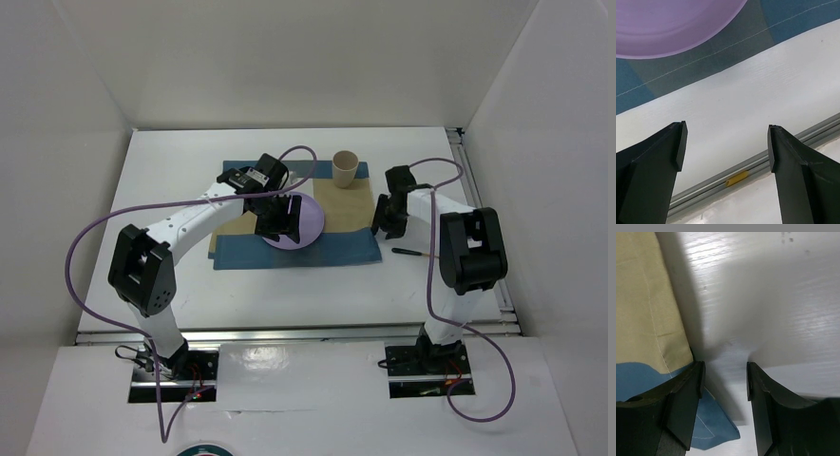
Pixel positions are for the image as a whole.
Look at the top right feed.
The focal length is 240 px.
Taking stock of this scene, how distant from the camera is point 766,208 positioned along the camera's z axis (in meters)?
0.443

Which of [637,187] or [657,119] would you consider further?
[657,119]

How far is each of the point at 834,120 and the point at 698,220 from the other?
0.270 meters

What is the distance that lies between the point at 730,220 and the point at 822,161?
0.377 metres

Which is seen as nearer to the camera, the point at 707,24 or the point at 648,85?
the point at 707,24

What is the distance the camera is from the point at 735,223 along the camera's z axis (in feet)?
1.436

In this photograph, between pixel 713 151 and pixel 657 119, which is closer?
pixel 657 119

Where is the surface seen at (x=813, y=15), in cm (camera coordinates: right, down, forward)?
(9.4, -10.5, 25.5)

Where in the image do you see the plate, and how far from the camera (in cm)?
[650,9], 20.0 cm

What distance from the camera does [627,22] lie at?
0.198 meters

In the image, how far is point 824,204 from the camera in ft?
0.200

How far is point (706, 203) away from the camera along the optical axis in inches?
14.71

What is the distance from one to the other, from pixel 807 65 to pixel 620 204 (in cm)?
27.0

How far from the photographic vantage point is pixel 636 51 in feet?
0.637

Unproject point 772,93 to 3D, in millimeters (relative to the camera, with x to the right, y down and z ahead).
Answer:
(56, -24, 300)

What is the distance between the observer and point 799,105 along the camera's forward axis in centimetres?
33.0

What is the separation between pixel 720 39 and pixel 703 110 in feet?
0.284

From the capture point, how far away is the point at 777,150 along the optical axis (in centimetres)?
12.5
